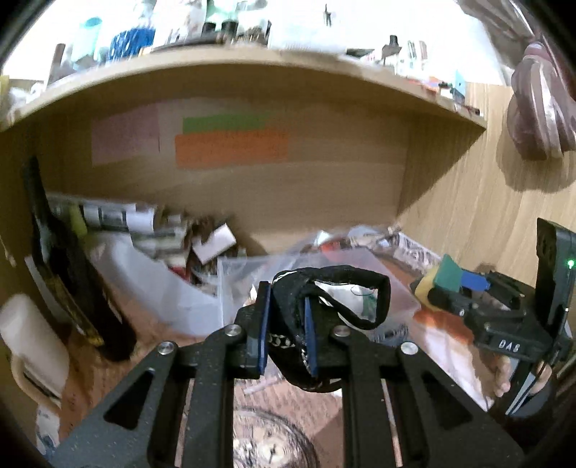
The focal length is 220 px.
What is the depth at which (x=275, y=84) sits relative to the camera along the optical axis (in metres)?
0.24

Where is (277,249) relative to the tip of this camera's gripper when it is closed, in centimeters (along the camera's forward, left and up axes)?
(36.3, 2.4, -0.2)

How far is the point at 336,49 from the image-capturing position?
13.7 cm

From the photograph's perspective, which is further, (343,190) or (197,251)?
(343,190)

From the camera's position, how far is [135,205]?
0.803 feet

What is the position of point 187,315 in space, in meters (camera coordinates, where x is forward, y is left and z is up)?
(0.302, 0.157, -0.128)

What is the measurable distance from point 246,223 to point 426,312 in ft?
1.27

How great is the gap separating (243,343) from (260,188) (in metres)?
0.37

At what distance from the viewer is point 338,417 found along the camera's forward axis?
0.18 metres

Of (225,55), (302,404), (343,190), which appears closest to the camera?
(225,55)

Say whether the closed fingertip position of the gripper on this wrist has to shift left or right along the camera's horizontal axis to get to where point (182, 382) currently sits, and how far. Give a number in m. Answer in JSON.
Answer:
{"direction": "left", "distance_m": 0.038}

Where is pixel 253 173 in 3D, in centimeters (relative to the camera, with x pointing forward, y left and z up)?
(40.1, 6.4, 11.1)

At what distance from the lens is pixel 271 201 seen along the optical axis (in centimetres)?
43.9

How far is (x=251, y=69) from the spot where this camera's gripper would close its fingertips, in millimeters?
195

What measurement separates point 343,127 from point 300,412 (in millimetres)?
482

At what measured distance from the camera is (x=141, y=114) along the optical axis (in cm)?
27.9

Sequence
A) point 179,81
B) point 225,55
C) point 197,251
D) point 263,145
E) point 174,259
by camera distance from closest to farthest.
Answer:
point 225,55
point 179,81
point 174,259
point 197,251
point 263,145

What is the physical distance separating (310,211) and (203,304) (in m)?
0.29

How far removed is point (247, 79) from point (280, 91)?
0.410 feet

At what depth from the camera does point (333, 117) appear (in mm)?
392

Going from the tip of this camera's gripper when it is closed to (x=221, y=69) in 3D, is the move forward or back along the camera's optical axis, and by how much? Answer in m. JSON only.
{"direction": "forward", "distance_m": 0.026}

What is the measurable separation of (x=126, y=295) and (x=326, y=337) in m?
0.27

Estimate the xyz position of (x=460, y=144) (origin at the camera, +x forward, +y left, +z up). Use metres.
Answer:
(0.324, -0.353, 0.181)

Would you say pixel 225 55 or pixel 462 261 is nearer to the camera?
pixel 225 55

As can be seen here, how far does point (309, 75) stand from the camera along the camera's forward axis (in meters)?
0.18

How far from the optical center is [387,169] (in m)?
0.48
